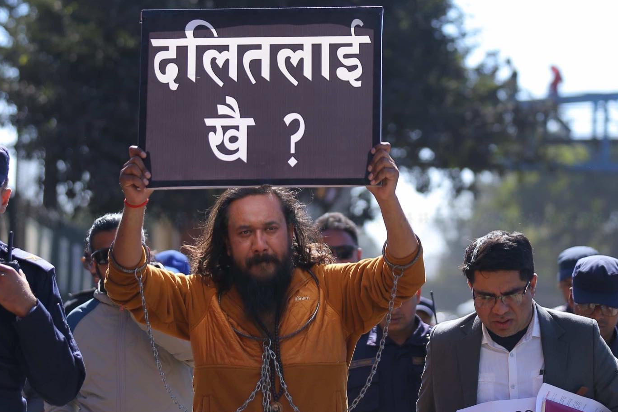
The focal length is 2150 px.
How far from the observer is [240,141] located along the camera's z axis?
27.2ft

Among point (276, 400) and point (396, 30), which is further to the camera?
point (396, 30)

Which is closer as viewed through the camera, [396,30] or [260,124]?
[260,124]

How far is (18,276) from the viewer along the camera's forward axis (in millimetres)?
7290

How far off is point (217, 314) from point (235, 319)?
3.5 inches

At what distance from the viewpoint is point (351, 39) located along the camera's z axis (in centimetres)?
838

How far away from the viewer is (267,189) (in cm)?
829

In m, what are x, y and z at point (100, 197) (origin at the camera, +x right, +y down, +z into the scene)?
(-3.24, -0.13, 33.42)

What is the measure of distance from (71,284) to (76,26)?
19716mm

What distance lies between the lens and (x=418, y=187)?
4467 cm

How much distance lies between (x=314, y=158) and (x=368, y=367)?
94.6 inches

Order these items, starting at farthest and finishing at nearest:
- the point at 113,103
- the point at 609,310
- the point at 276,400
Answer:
1. the point at 113,103
2. the point at 609,310
3. the point at 276,400

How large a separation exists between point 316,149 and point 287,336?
928mm

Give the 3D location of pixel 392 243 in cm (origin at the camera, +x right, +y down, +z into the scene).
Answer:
(30, 13, 762)

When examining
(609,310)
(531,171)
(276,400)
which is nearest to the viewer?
(276,400)

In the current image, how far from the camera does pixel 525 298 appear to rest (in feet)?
26.0

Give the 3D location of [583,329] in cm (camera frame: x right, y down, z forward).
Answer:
(101, 46, 792)

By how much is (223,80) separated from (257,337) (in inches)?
48.1

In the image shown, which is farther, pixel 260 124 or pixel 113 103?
pixel 113 103

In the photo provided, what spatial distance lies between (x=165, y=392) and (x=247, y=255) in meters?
2.43

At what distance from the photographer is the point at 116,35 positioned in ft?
112

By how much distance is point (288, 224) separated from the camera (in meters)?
8.29

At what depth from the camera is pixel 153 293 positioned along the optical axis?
7.86 metres
